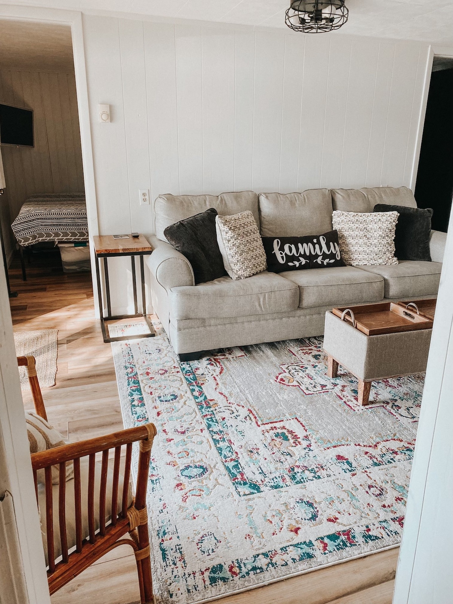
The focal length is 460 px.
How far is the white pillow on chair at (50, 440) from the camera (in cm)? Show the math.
Edges: (35, 413), (53, 484)
Actual size ≈ 20.0 cm
Apparent size = sqrt((53 - 35)^2 + (484 - 413)^2) = 73 px
Distance = focal length * actual size / apparent size = 460 * 20.0 / 73 = 126.0 cm
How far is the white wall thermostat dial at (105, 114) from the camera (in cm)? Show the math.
Edges: (104, 104), (105, 122)
Actual size ≈ 14.0 cm
Apparent size = sqrt((105 - 104)^2 + (122 - 104)^2) = 18 px
Distance = focal length * actual size / apparent size = 460 * 14.0 / 18 = 357.8 cm
